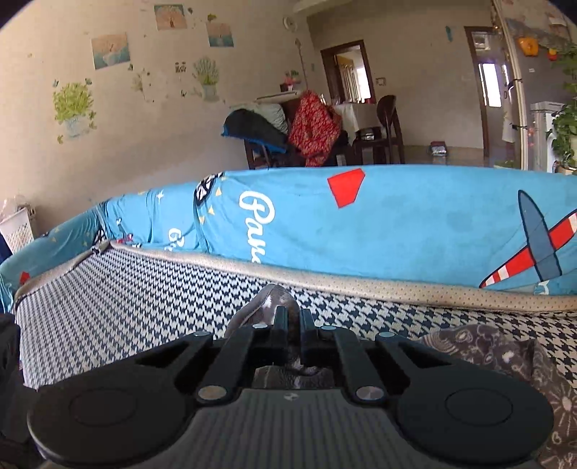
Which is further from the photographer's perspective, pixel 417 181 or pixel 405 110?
pixel 405 110

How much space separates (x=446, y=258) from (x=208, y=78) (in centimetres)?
246.2

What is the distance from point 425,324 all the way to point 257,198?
0.348 m

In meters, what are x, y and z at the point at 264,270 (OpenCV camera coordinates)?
(-0.045, 0.035, 0.479)

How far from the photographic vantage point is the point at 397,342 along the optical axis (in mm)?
79

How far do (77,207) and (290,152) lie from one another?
5.349ft

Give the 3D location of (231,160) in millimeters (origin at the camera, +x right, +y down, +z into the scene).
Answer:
(-531, -823, 2309)

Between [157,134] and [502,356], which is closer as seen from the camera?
[502,356]

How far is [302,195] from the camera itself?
1.425 ft

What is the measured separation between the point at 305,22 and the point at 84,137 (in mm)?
3208

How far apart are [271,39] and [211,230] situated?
3005 millimetres

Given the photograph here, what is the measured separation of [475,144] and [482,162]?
367 mm

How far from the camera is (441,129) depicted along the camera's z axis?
10.497 ft

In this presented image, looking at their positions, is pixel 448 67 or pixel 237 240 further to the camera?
pixel 448 67

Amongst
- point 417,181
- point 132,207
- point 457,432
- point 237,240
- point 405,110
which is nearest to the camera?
point 457,432

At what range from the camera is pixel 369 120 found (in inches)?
83.52

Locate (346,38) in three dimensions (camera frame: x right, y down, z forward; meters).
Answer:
(0.922, -3.458, 3.310)

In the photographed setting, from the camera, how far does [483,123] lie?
279.8cm

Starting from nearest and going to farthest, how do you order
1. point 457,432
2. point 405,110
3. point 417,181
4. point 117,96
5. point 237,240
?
point 457,432, point 417,181, point 237,240, point 117,96, point 405,110

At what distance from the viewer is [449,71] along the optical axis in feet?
8.886

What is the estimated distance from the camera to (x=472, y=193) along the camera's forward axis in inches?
11.44

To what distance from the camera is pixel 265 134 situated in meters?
1.955

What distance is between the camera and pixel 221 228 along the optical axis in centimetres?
54.7
